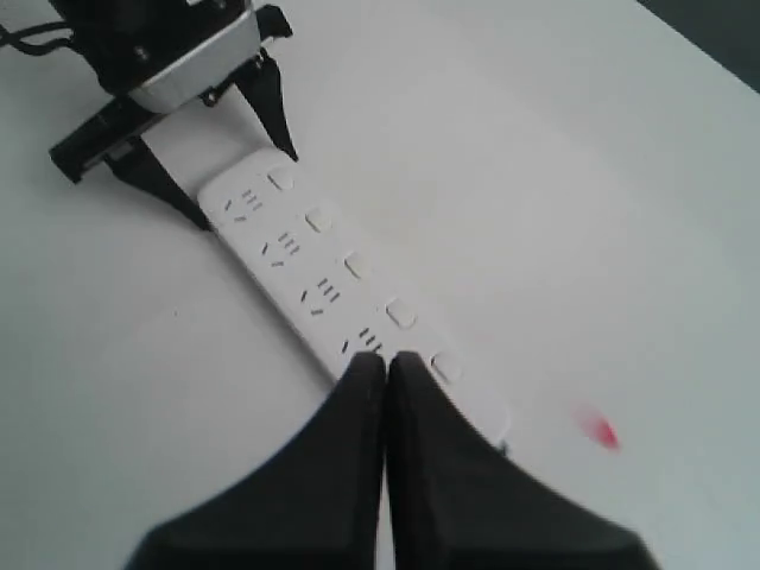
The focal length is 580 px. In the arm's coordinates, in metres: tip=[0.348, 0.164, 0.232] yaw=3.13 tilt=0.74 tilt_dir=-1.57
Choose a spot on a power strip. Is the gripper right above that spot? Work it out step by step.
Power strip: pixel (304, 254)
Where the gripper would land: (377, 469)
Offset right in the picture ≈ -0.050 m
Offset up in the picture ≈ 0.129 m
Picture right, in the arm's axes = (cos(yaw), sin(yaw)) = (cos(3.13), sin(3.13)) = (-1.000, 0.012)
Picture up, in the arm's axes = (-sin(yaw), cos(yaw)) = (-0.012, -1.000)
Move = offset right * picture right + offset up * picture up = -0.050 * (-1.000, 0.012) + 0.129 * (-0.012, -1.000) = (0.048, -0.130) m
Target = tip + move = (0.348, 0.164) + (0.048, -0.130) = (0.396, 0.034) m
Length of the move = sqrt(0.048^2 + (-0.130)^2) = 0.139 m
Lined up (within 0.02 m)? 0.139 >= 0.02, so no
